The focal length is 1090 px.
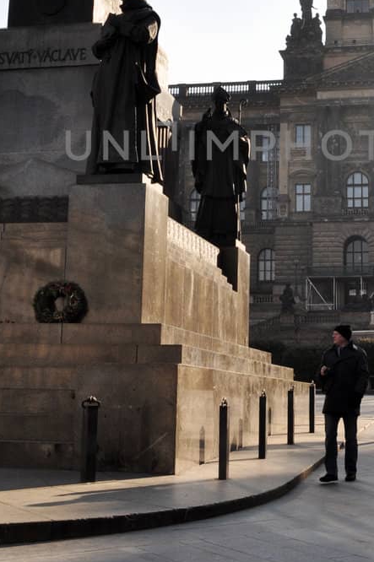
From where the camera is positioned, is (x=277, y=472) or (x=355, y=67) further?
(x=355, y=67)

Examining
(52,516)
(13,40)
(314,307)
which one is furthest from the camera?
(314,307)

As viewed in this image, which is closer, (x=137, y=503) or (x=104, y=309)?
(x=137, y=503)

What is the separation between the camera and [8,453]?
11.2m

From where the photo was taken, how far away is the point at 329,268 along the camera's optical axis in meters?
73.1

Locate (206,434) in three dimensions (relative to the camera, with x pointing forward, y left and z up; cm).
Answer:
(1247, -23, -168)

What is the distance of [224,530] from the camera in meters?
8.96

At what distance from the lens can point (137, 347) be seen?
1153cm

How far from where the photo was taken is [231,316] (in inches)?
709

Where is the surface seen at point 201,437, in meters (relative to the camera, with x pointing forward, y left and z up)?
(12.24, -0.17, -1.69)

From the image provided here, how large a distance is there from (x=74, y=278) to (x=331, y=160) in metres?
64.1

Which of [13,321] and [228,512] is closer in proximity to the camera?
[228,512]

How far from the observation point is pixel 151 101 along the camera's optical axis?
13.1m

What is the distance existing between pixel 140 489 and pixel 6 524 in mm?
2277

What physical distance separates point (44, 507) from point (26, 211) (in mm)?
5167

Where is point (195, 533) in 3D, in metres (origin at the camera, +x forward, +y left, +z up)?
(8.72, -0.07, -1.92)

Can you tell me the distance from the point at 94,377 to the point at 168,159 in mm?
5567

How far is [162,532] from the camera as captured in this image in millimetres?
8711

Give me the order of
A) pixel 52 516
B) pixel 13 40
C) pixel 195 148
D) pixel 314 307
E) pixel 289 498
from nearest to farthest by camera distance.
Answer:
pixel 52 516, pixel 289 498, pixel 13 40, pixel 195 148, pixel 314 307

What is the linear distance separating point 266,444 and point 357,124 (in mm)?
63403

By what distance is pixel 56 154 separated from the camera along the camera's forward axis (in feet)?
45.6

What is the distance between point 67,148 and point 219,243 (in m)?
5.44

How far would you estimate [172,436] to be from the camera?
11.1 metres
